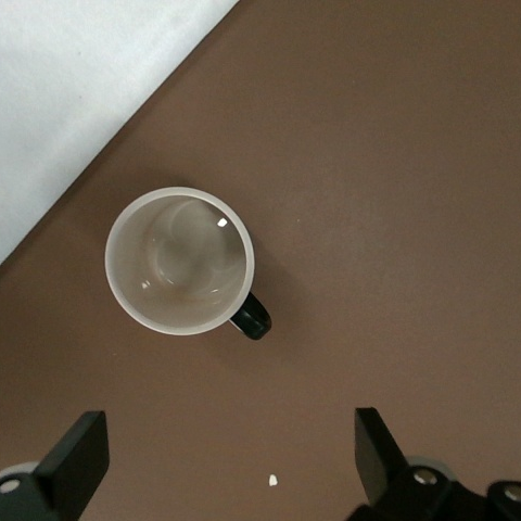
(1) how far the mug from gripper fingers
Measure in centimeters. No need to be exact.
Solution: 21 cm
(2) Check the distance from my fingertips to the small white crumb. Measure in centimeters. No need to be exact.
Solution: 25 cm
